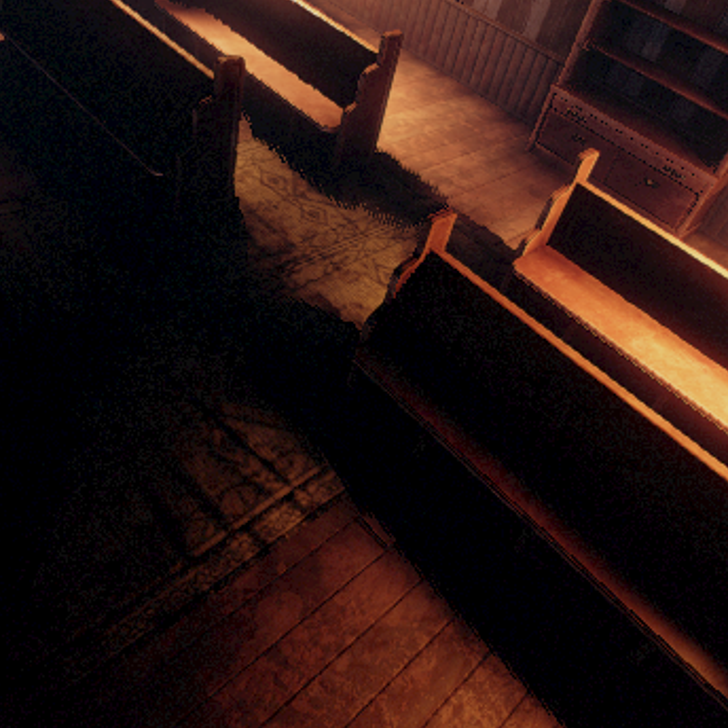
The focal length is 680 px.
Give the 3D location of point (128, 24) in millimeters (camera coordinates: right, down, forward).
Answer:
(-1926, -2788, 5400)

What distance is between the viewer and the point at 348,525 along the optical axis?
3930mm

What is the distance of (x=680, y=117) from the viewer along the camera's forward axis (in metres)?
6.86

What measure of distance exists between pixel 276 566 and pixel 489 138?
18.8 ft

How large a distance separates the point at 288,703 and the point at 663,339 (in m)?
3.47

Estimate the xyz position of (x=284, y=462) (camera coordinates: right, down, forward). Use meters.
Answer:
(-0.47, 0.57, 4.07)

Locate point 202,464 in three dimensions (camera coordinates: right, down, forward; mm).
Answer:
(-930, 565, 3953)

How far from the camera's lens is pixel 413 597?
3722 mm

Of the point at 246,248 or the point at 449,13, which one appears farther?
the point at 449,13

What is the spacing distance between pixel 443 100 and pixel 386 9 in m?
1.89

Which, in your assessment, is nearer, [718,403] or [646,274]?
[718,403]

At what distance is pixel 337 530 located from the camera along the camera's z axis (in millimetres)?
3896

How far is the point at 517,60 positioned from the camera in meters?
7.84

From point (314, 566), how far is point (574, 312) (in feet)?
8.52

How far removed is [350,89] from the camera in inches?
247

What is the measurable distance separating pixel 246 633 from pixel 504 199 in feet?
16.1

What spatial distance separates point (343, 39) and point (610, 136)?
9.62ft

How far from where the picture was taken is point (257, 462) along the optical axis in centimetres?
403

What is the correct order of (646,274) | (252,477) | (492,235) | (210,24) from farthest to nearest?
(210,24), (492,235), (646,274), (252,477)

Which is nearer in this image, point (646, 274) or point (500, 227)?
point (646, 274)

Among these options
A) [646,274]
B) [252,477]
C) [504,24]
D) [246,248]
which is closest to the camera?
[252,477]

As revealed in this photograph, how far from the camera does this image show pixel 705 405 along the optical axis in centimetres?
449

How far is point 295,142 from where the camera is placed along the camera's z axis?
21.7 feet
